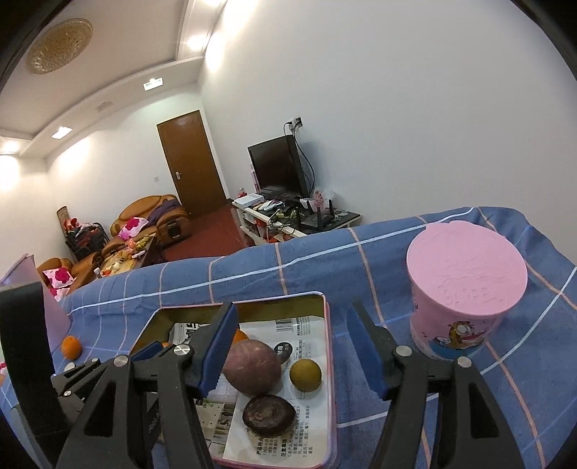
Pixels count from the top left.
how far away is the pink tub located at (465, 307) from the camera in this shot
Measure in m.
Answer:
0.097 m.
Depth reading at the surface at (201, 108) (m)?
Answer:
3.443 m.
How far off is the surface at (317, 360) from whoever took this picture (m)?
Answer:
0.179 m.
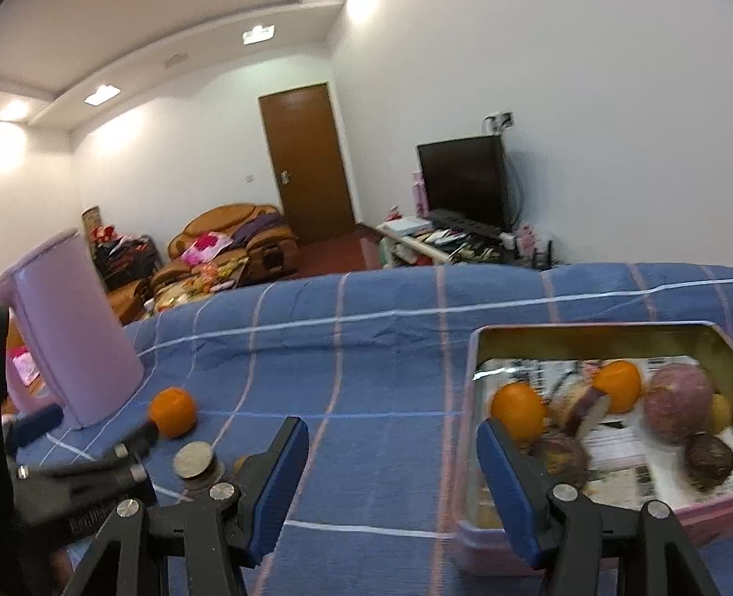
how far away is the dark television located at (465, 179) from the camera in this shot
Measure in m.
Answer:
1.572 m.
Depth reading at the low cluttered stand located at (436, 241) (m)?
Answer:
1.755 m.
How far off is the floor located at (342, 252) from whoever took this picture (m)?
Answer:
3.682 m.
